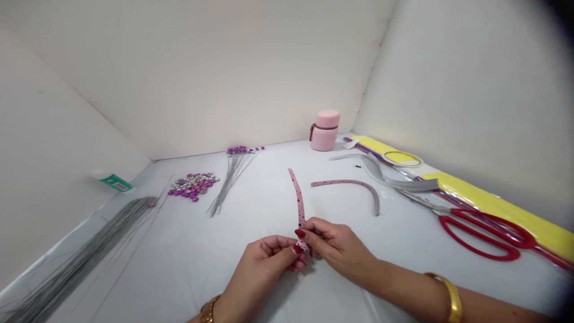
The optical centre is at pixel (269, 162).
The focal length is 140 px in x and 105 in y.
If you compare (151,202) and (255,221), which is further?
(151,202)

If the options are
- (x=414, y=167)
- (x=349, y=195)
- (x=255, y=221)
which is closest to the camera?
(x=255, y=221)

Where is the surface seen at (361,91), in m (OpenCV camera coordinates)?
(0.336, -0.343, 0.510)

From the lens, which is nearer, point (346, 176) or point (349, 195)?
point (349, 195)

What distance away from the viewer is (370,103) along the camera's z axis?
50.5cm

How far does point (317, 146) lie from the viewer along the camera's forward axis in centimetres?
48.7

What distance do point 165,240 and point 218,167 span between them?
0.253 metres

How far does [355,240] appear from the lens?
0.179 metres

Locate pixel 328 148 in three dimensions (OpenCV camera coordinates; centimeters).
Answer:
(20.1, -6.2, 47.9)

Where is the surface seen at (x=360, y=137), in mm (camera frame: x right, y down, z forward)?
(324, -114, 502)

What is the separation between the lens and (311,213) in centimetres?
28.5

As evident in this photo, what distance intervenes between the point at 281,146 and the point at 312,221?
39.3cm

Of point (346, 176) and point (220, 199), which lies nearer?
point (220, 199)

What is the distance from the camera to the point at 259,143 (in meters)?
0.601

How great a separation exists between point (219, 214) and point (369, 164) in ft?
1.408

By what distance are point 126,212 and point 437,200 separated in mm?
680

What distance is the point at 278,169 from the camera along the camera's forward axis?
422 mm

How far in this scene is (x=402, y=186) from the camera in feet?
1.067

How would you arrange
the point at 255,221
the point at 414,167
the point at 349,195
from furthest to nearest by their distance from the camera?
the point at 414,167
the point at 349,195
the point at 255,221

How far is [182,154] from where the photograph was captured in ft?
1.748

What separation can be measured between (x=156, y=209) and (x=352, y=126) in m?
0.770

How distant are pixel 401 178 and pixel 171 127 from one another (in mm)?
889

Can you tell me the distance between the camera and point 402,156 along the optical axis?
407 mm
